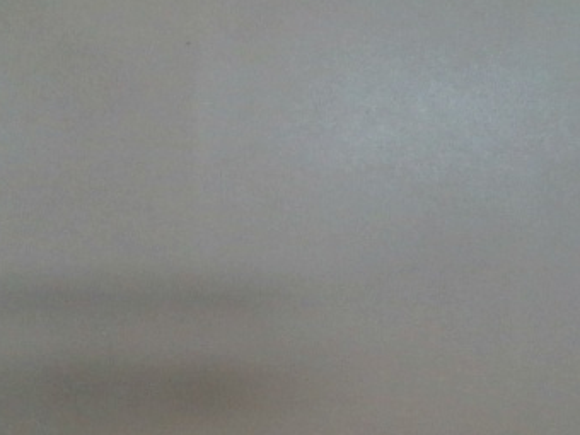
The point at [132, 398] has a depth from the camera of 60.9 centimeters.
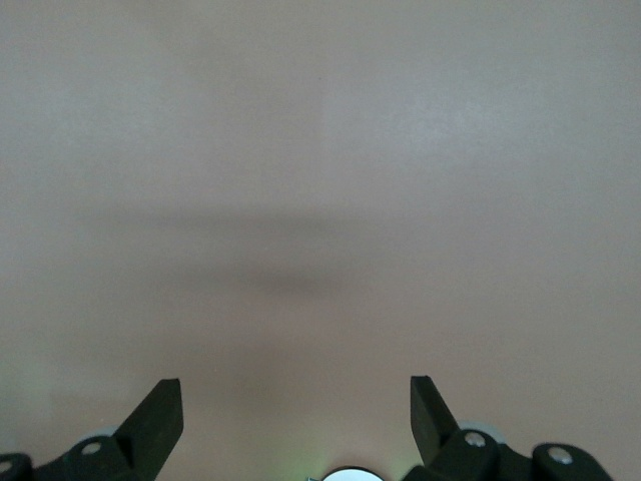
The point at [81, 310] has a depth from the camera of 70.4 centimeters.
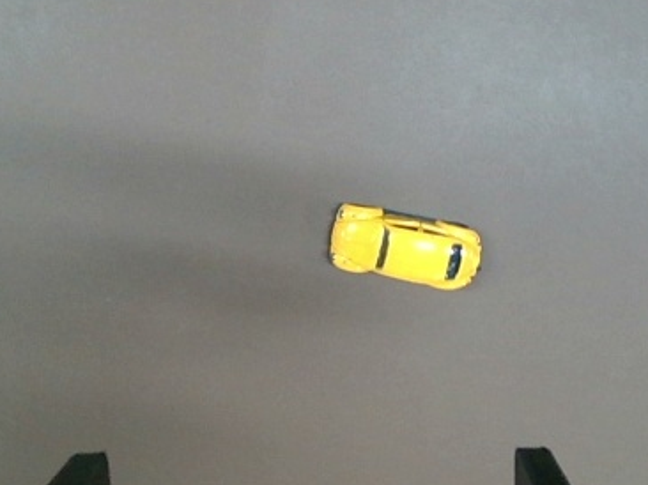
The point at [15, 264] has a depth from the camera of 52.0 centimeters.
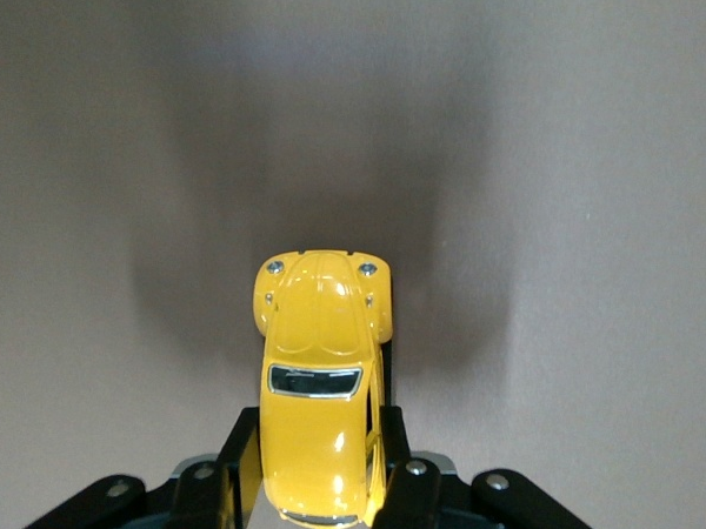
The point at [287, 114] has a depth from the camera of 15.2 centimeters.
